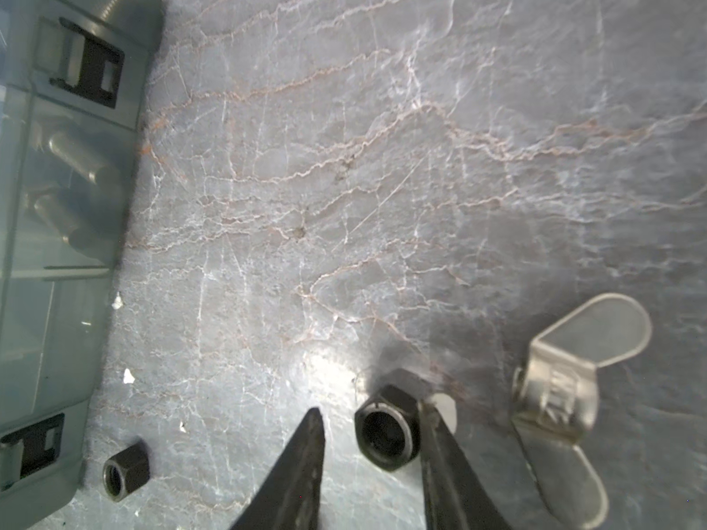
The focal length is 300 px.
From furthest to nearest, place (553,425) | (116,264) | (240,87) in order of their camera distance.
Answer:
(116,264)
(240,87)
(553,425)

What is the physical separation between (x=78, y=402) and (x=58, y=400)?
1.2 centimetres

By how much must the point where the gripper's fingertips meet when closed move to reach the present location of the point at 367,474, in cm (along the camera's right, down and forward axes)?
(0.1, 2.6, 1.8)

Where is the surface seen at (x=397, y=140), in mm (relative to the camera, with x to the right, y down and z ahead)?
(16, -42, 105)

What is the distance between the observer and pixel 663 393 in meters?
0.075

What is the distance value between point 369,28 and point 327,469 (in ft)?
0.524

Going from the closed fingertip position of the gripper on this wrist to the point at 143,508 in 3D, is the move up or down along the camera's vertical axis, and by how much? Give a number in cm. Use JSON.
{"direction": "down", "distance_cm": 7.8}

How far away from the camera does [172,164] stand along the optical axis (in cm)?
16.0

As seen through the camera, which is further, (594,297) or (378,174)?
(378,174)

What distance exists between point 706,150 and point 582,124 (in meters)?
0.028

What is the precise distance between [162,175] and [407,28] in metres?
0.139

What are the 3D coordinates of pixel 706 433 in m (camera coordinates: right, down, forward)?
(0.088, 0.039, 0.071)

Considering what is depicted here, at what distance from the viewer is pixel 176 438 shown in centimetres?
16.3

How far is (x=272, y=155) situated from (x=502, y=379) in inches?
4.67

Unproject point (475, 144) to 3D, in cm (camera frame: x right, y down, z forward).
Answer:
(4.0, -3.7, 9.3)

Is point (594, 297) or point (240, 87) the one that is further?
point (240, 87)

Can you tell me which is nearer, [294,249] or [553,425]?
[553,425]

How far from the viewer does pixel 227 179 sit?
0.468 ft

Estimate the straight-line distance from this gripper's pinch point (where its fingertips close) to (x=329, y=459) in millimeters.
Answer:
38

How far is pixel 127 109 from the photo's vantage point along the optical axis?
0.521 ft

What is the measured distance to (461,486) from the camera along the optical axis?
0.206 ft

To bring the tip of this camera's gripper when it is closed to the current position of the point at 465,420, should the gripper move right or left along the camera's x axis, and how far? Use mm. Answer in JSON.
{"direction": "right", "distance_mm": 32}

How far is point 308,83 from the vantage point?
0.121m

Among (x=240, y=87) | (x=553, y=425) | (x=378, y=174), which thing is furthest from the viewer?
(x=240, y=87)

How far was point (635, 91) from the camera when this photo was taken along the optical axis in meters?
0.075

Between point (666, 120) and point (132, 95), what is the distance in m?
0.219

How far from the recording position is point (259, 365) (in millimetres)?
136
